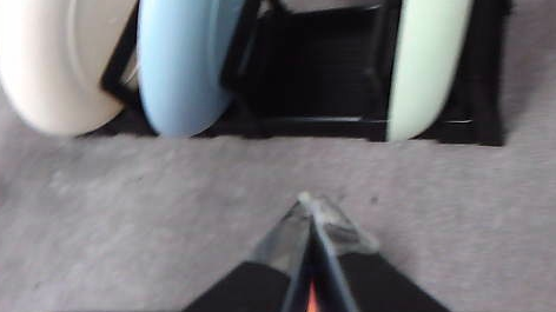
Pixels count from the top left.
Q: Sighting down the gripper, is the rack at [328, 71] within 4 cm of that line? (yes/no)
A: no
Q: Right or left: which way to slide the gripper toward the yellow plate at [59, 12]?
A: It's left for the yellow plate at [59, 12].
